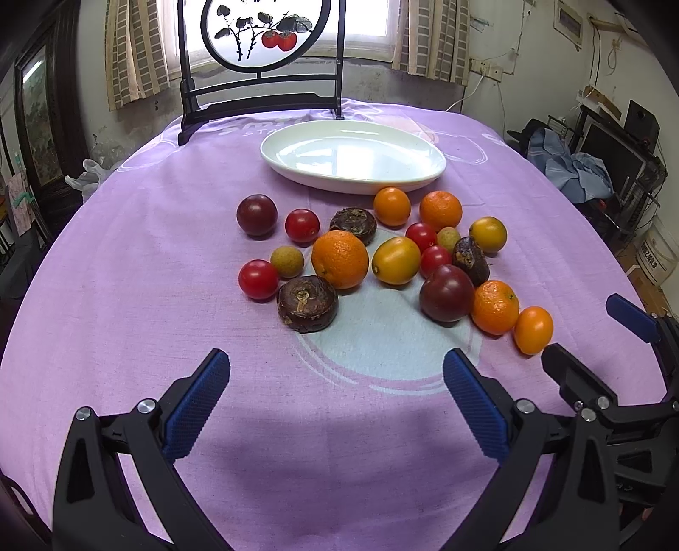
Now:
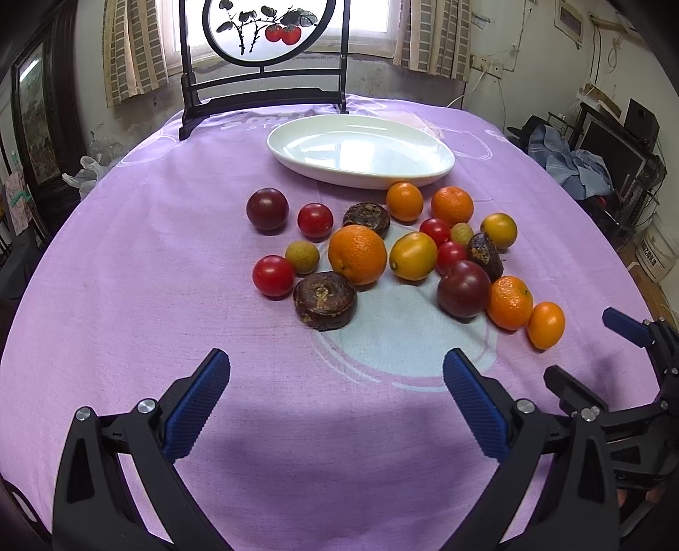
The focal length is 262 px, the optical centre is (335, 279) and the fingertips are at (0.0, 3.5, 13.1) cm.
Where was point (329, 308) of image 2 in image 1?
[308, 311]
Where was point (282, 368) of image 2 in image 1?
[263, 368]
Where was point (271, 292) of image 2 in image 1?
[256, 295]
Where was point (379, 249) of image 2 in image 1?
[359, 254]
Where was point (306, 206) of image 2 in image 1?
[293, 212]
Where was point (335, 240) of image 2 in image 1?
[317, 245]
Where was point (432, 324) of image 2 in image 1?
[413, 329]
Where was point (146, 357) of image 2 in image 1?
[138, 356]
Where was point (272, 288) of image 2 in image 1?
[257, 291]
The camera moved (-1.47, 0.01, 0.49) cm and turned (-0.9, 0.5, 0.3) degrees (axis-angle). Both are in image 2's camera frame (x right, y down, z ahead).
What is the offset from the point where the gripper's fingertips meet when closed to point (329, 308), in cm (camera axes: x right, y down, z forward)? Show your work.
Match in image 1: (308, 311)
Lens distortion: small
Corrected for the turn = (308, 311) rotated by (0.9, -0.5, -0.3) degrees = (306, 307)
Disparity in x = 306 - 329 = -23 px
Pixels from centre = 306 - 335 = -29 px
Depth = (focal length · move right - pixels from centre · move ahead) / disparity = (262 · (-1.47) - (-29) · 0.49) / (-23) = (-385.14 - (-14.21)) / (-23) = -370.93 / (-23) = 16.1 cm
Right of the camera = (x - centre x) · depth / focal length = (329 - 335) · 16.1 / 262 = -0.4 cm
Down from the camera = (y - centre y) · depth / focal length = (308 - 279) · 16.1 / 262 = 1.8 cm
From the fingertips = (right, down, depth) - fingertips = (-0.4, 1.8, 16.1) - (0.0, 3.5, 13.1) = (-0.4, -1.7, 3.0) cm
Would the fingertips close on that exact spot? no
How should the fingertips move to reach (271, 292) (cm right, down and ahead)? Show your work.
Match in image 1: (256, 295)
Lens distortion: too large to triangulate
Depth by eye ≈ 17.8 cm
Right of the camera ≈ -4.5 cm
Down from the camera ≈ 0.9 cm
From the fingertips = (right, down, depth) - fingertips = (-4.5, 0.9, 17.8) - (0.0, 3.5, 13.1) = (-4.5, -2.6, 4.7) cm
Would the fingertips close on that exact spot? no
